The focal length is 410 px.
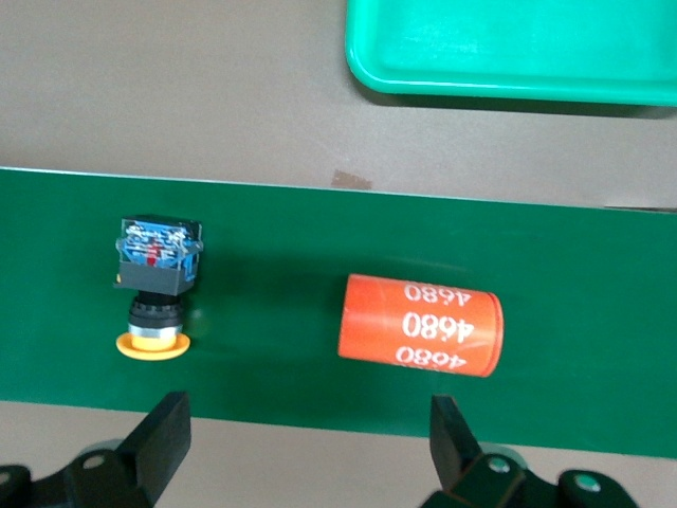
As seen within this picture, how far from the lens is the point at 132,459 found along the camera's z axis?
0.369ft

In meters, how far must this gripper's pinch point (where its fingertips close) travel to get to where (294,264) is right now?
0.101

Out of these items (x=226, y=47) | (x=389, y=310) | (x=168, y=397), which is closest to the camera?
(x=168, y=397)

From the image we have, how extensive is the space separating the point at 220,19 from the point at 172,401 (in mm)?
275

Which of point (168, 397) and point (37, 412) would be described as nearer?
point (168, 397)

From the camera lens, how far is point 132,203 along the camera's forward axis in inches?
9.64

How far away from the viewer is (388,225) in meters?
0.242

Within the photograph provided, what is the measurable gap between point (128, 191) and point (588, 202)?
0.318m

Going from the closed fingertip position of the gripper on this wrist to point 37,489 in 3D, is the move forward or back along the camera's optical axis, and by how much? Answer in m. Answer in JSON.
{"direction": "back", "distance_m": 0.062}

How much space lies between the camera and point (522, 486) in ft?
0.319

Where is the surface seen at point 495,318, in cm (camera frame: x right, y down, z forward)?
(7.6, 3.1, 20.2)

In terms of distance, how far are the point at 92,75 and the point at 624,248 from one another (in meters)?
0.384

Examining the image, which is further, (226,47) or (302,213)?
(226,47)

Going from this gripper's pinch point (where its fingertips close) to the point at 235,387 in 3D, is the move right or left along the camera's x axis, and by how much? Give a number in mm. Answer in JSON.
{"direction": "left", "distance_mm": 56}

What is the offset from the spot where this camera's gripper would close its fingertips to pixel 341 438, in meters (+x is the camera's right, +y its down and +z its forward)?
(0.011, 0.093, 0.177)

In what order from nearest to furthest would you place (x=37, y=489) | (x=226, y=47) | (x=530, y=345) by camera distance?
1. (x=37, y=489)
2. (x=530, y=345)
3. (x=226, y=47)

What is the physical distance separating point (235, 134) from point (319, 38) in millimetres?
93

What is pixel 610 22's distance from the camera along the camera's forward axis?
0.933 ft

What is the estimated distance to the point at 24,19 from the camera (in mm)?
303

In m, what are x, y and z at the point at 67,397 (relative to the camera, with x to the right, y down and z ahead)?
(-0.179, 0.092, 0.264)

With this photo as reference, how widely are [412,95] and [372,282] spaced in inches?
6.41

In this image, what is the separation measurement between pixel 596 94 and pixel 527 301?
14.8 centimetres

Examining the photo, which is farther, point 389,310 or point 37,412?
point 37,412

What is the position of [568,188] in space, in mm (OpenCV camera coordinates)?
(169, -50, 303)

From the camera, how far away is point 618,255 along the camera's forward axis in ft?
0.784

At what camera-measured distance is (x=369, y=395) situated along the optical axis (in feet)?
0.842

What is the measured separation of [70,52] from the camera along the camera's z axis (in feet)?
1.000
